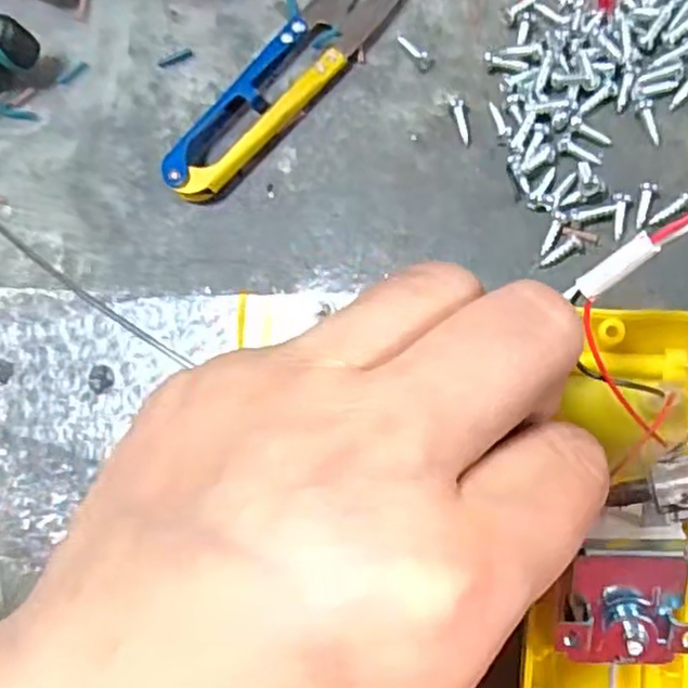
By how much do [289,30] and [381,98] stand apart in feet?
0.120

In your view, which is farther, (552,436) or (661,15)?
(661,15)

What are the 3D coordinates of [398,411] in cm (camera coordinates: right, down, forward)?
(0.8, 0.9, 9.9)

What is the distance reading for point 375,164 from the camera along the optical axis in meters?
0.234

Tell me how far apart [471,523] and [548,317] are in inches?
1.46

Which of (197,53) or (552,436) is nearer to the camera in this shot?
(552,436)

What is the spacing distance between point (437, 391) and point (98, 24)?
0.221 meters

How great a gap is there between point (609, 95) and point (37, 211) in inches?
7.49

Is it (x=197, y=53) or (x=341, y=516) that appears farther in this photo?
(x=197, y=53)

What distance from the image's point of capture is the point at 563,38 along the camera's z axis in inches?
8.70

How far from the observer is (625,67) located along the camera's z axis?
218mm

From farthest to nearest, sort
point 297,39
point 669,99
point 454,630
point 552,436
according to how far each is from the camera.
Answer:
point 297,39 > point 669,99 > point 552,436 > point 454,630

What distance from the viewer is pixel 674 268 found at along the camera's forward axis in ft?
0.681

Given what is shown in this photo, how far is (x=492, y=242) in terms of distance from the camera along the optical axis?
22.1 centimetres

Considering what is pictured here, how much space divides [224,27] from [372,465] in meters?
0.206

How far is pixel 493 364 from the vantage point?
106mm

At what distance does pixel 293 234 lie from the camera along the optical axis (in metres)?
0.238

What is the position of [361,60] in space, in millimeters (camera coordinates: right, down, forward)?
(6, -91, 241)

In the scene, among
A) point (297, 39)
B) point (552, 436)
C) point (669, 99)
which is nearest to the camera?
point (552, 436)

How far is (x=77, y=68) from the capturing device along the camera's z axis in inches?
10.33

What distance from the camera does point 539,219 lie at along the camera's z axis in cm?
21.9

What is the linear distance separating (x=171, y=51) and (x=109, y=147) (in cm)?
3.8

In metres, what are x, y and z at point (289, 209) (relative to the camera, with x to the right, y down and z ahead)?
(-0.017, -0.043, 0.240)
